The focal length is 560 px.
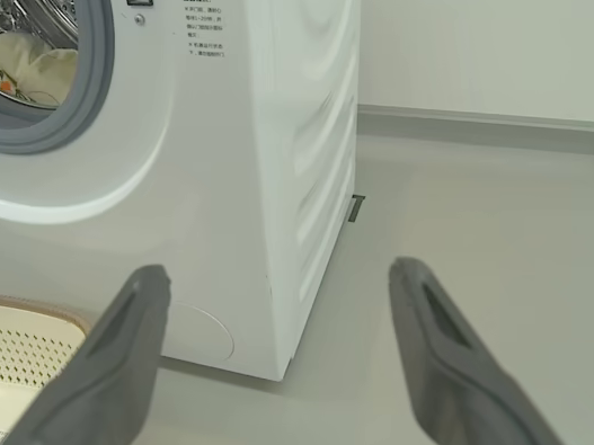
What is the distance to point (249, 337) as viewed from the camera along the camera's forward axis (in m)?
0.64

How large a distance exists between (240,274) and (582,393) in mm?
443

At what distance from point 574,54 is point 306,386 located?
757 millimetres

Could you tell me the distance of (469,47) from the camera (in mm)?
1029

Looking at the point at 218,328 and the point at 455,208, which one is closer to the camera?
the point at 218,328

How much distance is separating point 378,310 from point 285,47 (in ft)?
1.44

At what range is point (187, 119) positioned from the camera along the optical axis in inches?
18.48

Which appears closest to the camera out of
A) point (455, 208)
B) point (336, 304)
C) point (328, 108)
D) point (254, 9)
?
point (254, 9)

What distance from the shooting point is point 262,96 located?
45.4cm

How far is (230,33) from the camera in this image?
1.352 ft

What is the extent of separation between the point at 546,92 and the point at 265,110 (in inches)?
30.52

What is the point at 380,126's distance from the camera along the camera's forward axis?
4.060 feet

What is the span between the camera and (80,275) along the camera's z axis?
0.66 meters

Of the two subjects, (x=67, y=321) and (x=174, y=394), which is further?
(x=174, y=394)

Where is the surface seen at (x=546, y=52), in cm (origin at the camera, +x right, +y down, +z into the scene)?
(44.6, -30.6, 100.7)

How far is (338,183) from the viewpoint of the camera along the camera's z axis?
2.709ft

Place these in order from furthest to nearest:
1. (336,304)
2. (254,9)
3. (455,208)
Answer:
1. (455,208)
2. (336,304)
3. (254,9)

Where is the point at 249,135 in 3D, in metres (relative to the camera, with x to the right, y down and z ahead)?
(-0.040, -0.072, 0.464)

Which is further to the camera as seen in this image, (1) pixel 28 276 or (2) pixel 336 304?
(2) pixel 336 304

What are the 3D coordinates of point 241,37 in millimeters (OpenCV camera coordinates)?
(-42, -138, 412)

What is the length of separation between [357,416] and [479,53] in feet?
2.30

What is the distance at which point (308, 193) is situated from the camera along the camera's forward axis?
660mm

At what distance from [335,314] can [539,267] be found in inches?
12.90
